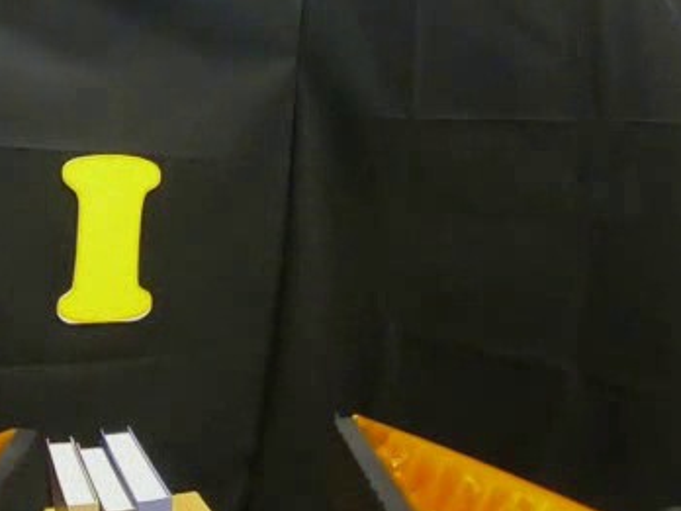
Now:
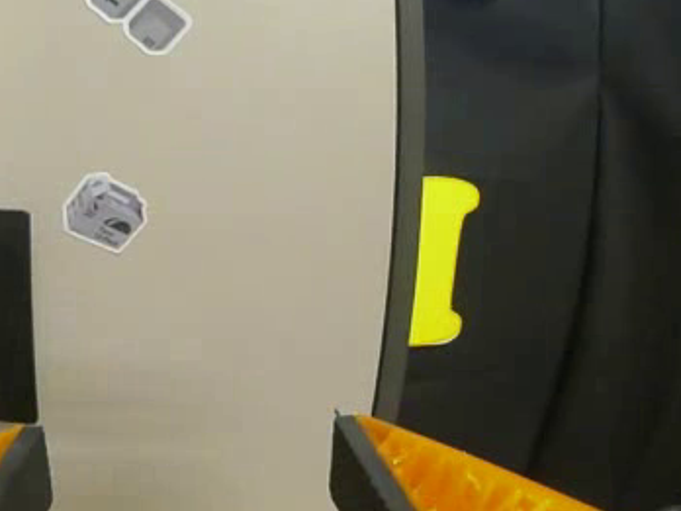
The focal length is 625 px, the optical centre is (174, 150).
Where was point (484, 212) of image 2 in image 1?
[167, 190]
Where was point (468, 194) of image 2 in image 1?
[148, 173]
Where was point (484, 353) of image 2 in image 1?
[182, 330]
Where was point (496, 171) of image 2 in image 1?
[179, 150]
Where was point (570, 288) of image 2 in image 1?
[271, 265]
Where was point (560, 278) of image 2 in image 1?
[259, 256]
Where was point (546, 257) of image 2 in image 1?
[241, 235]
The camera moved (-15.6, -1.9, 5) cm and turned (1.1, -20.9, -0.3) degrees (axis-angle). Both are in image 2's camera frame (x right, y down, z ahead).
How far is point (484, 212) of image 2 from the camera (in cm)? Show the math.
In image 1: (167, 190)
Lens distortion: too large to triangulate
Depth ≈ 100.2 cm
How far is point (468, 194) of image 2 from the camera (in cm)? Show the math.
In image 1: (148, 173)
Lens distortion: too large to triangulate
Depth ≈ 99.9 cm
